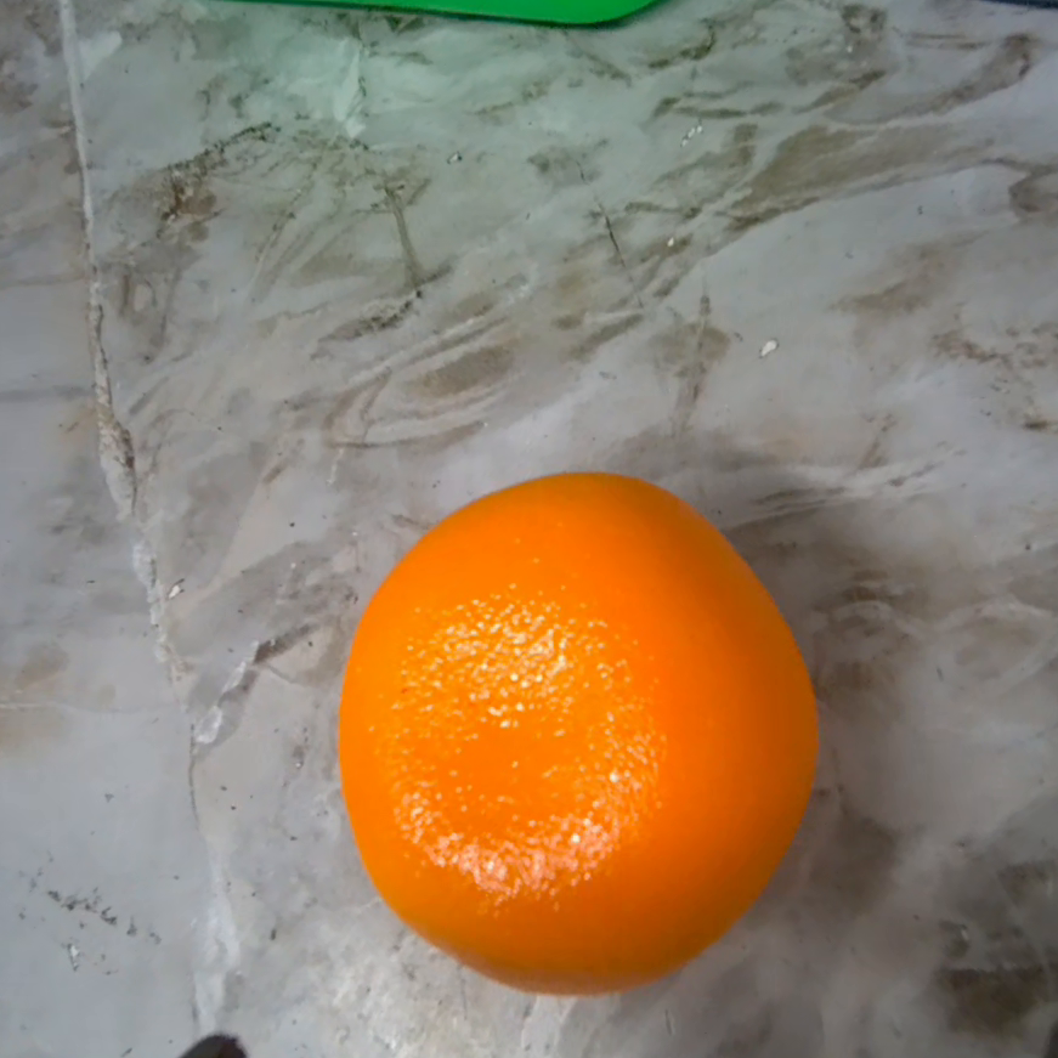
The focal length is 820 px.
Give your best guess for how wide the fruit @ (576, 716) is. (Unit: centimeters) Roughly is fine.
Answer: 7
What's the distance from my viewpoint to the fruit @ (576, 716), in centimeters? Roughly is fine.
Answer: 11
